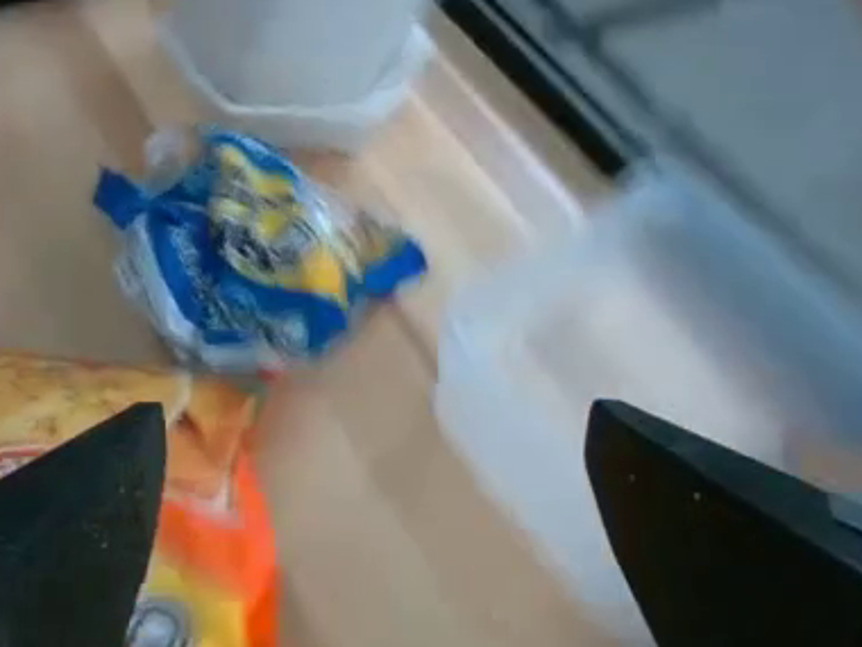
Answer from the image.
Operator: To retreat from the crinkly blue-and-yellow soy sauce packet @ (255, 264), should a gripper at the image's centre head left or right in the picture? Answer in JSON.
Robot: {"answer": "right"}
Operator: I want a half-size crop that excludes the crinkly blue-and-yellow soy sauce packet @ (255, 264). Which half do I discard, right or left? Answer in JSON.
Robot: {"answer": "left"}
